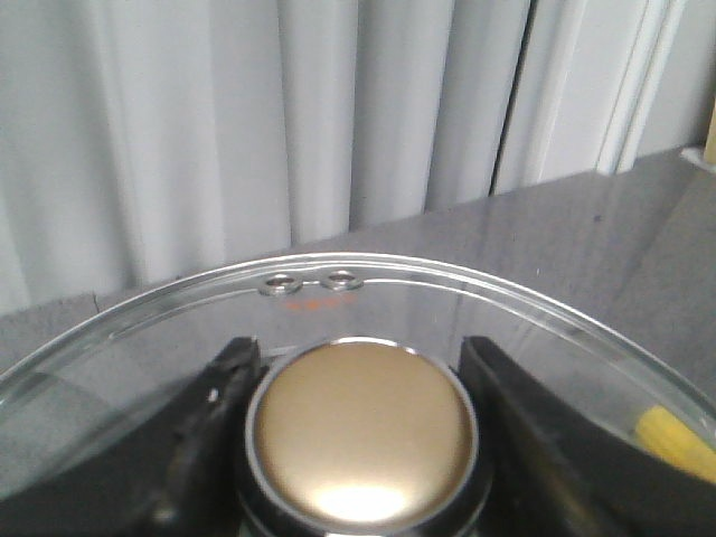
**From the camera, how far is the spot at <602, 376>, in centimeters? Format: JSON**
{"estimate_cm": 18.6}

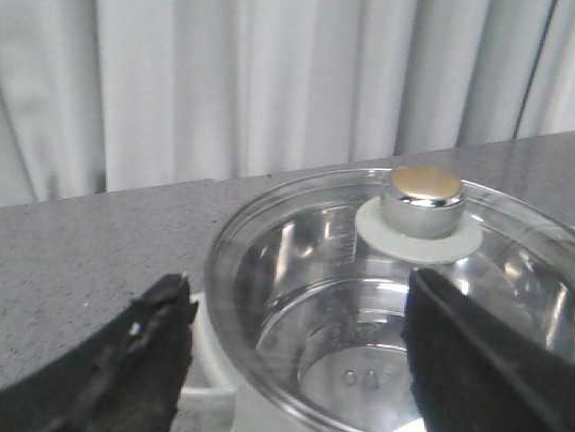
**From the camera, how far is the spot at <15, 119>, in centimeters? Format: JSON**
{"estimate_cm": 59.4}

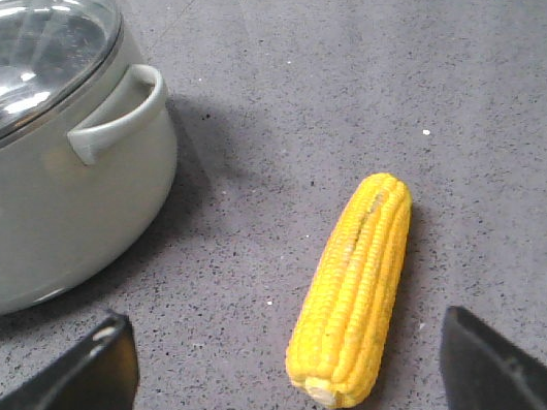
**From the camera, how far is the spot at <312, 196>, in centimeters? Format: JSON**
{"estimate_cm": 39.6}

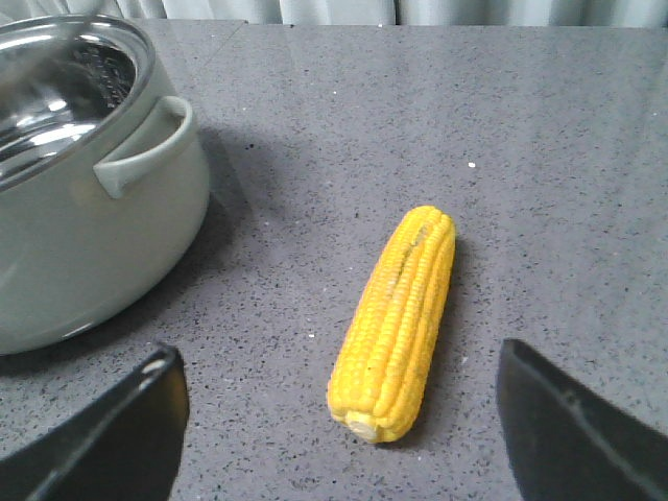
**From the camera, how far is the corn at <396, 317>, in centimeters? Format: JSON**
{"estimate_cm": 27.5}

